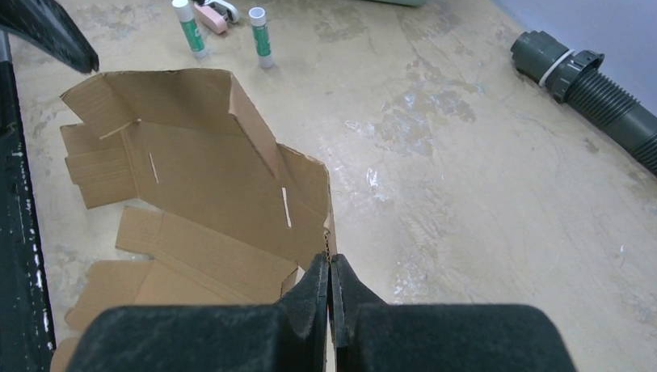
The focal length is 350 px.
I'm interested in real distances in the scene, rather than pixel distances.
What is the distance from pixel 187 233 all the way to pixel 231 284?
71 millimetres

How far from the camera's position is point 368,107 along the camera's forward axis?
46.4 centimetres

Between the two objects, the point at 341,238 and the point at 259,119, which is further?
the point at 341,238

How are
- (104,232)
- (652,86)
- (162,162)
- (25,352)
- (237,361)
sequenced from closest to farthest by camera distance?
(237,361)
(162,162)
(25,352)
(104,232)
(652,86)

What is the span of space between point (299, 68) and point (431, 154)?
220 mm

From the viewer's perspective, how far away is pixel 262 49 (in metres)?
0.466

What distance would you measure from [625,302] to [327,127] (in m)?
0.377

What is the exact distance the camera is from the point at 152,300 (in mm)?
325

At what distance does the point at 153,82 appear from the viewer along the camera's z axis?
229 mm

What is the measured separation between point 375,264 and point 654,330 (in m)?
0.283

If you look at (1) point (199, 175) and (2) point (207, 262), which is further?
(2) point (207, 262)

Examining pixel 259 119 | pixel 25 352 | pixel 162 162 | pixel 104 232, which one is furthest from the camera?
pixel 104 232

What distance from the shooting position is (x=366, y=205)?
398 millimetres

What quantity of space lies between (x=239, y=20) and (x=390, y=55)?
23.7 cm

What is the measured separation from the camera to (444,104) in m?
0.468

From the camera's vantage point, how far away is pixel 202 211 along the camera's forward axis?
0.980 ft

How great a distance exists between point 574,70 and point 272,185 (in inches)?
16.73

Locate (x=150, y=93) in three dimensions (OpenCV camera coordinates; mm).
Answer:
(-122, -63, 242)

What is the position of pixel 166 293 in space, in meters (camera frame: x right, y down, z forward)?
(-0.149, 0.098, 0.323)

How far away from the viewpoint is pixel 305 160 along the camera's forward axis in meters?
0.180

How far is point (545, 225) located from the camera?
0.389 m

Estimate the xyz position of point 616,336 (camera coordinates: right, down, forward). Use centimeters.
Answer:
(28.4, 14.9, 33.5)

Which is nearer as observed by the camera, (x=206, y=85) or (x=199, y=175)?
(x=206, y=85)
